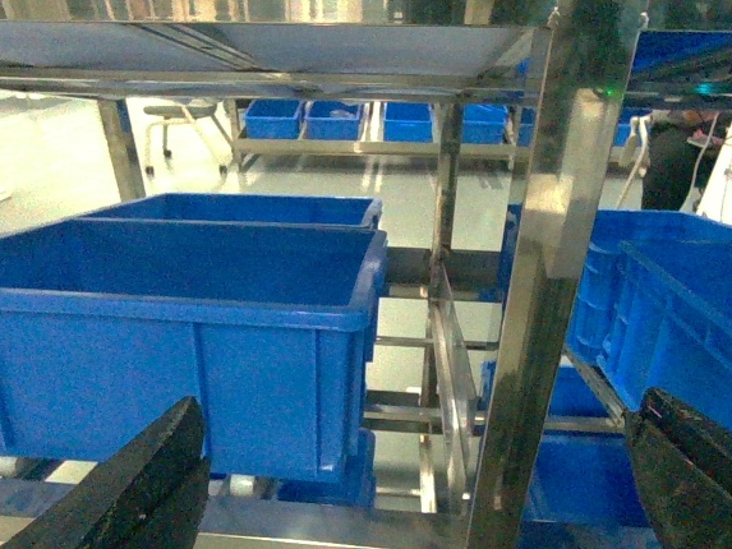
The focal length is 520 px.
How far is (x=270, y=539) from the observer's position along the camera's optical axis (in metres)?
0.407

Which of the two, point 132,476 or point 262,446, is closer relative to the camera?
point 132,476

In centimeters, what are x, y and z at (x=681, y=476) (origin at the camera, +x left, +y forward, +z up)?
(-5.4, 8.5, -3.5)

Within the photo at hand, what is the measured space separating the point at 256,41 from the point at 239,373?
24.9 cm

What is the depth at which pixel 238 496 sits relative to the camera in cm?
45.8

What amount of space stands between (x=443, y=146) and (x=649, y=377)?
1.980ft

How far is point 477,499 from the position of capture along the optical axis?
0.365 meters

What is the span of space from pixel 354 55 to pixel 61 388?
1.225 feet

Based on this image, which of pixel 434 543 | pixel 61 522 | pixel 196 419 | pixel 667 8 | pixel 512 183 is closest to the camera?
pixel 61 522

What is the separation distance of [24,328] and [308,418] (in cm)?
24.9

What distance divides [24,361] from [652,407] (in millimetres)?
496

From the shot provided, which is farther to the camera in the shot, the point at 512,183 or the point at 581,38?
the point at 512,183

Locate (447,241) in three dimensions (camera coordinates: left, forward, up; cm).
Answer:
(-17.0, 107.4, 6.7)

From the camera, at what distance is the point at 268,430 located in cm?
44.2

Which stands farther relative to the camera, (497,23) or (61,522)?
(497,23)

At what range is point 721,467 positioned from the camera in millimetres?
77

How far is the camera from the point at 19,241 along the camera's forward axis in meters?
0.665

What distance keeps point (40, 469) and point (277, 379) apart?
0.872 ft

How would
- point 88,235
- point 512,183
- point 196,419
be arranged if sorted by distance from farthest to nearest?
point 88,235
point 512,183
point 196,419

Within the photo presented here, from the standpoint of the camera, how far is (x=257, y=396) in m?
0.431

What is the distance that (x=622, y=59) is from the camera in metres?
0.226

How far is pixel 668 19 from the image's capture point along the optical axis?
217mm

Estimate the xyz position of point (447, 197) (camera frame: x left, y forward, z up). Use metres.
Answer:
(-0.164, 1.036, 0.154)
